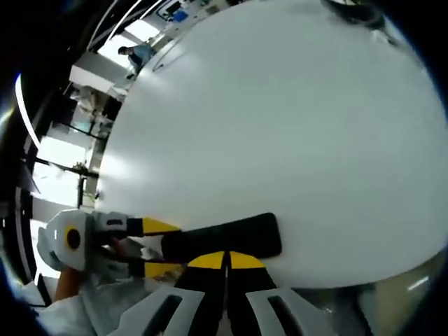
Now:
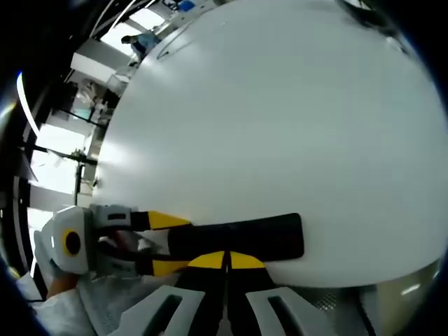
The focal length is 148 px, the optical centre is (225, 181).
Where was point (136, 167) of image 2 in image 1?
[134, 177]
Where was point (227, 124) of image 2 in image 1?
[214, 133]
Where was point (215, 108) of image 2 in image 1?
[203, 118]
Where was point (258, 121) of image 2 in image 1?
[241, 128]
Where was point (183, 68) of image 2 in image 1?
[176, 81]
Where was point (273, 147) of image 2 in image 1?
[255, 152]
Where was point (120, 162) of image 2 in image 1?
[119, 173]
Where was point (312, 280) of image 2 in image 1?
[300, 281]
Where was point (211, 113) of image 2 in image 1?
[199, 124]
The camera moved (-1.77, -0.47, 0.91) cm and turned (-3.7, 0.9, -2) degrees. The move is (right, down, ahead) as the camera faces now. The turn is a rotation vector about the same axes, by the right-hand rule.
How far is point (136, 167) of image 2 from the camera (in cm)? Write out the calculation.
In image 1: (134, 177)
Lens distortion: too large to triangulate
Depth ≈ 27.7 cm
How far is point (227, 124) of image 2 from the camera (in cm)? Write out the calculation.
In image 1: (214, 133)
Lens distortion: small
Corrected for the turn = (214, 133) rotated by (3.7, -0.9, 2) degrees = (213, 122)
Parallax in x = 213 − 227 = -14 px
Pixels from centre = 213 − 225 = -12 px
Depth = (focal length × move right − pixels from centre × move ahead) / parallax = (148 × (-1.77) − (-12) × 0.91) / (-14) = (-261.96 − (-10.92)) / (-14) = -251.04 / (-14) = 17.9 cm
